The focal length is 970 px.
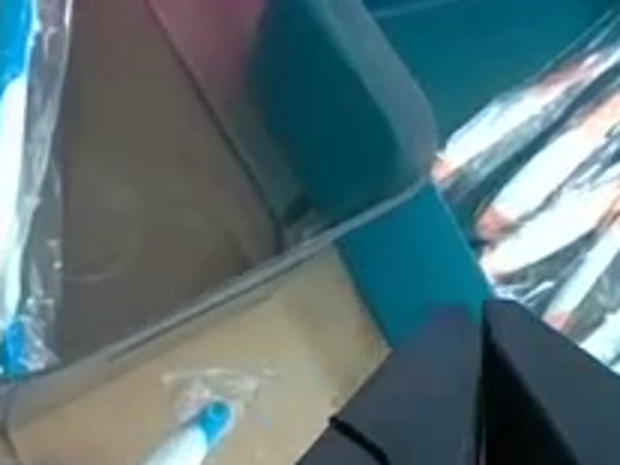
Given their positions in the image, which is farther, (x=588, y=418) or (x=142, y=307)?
(x=142, y=307)

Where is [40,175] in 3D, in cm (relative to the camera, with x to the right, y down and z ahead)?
(-6.6, -1.4, 25.0)

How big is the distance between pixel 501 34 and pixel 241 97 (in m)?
0.124

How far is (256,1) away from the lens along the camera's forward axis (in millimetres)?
296

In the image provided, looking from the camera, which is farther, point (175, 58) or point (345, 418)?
point (175, 58)

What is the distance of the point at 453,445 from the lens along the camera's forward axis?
0.072 meters

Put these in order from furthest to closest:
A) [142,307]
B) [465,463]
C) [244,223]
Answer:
1. [244,223]
2. [142,307]
3. [465,463]

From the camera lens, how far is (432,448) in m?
0.071

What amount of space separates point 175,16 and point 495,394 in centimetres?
26.5

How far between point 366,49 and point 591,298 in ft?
0.440

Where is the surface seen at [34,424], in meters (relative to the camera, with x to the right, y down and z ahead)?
(-0.070, 0.049, 0.263)

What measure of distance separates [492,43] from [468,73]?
0.071 ft

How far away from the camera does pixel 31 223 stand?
249mm

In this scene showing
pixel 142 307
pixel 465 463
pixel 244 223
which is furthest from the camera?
pixel 244 223

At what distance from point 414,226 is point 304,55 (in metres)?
0.060

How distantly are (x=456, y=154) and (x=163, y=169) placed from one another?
10.2 cm

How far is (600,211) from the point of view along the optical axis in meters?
0.355

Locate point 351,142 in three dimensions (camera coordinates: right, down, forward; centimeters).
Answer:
(1.2, -2.6, 27.9)

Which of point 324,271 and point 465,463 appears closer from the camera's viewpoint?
point 465,463

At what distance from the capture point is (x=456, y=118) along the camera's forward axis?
1.189ft

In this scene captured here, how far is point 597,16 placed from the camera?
1.354 ft

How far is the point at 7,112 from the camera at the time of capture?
25.5cm

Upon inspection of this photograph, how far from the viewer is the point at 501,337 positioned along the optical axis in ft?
0.304
